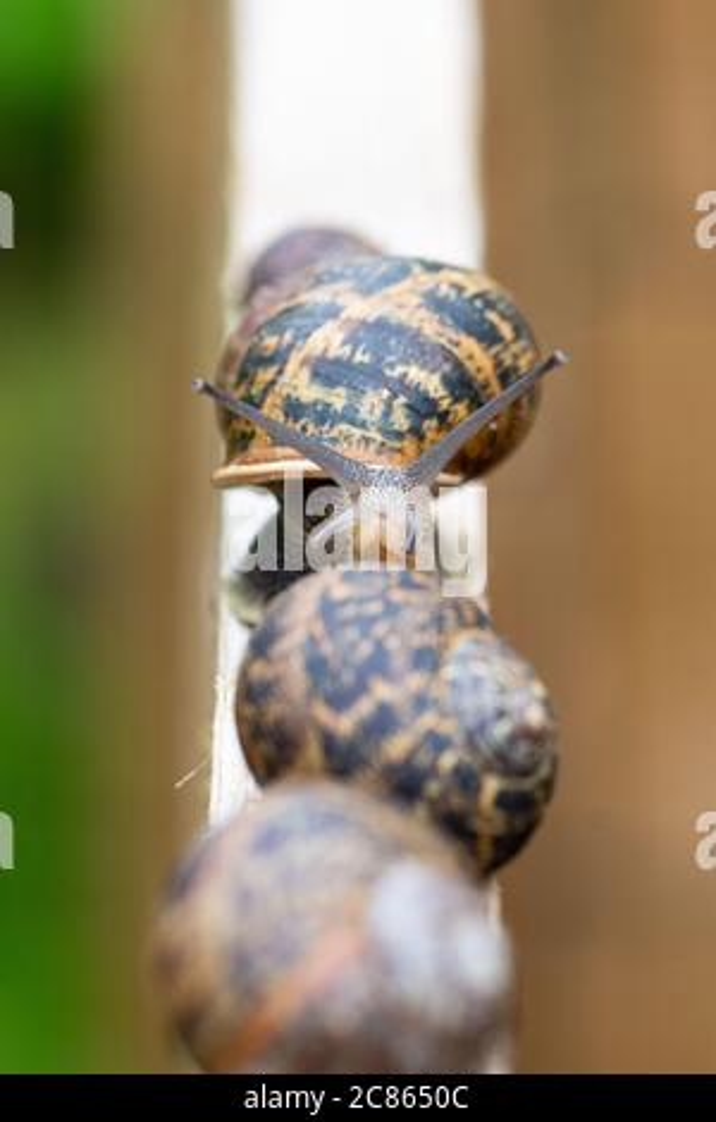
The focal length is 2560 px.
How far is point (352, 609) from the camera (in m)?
0.25
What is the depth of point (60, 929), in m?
0.30
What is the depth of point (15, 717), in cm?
31.0
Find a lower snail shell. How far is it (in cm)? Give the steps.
Pixel: (330, 944)
Edges: (163, 910), (509, 979)
Apparent span = √((509 - 163)² + (979 - 910)²) = 353 px
True span ≈ 2.9 cm
Depth = focal length · true span / apparent span = 2560 · 2.9 / 353 = 21.0 cm
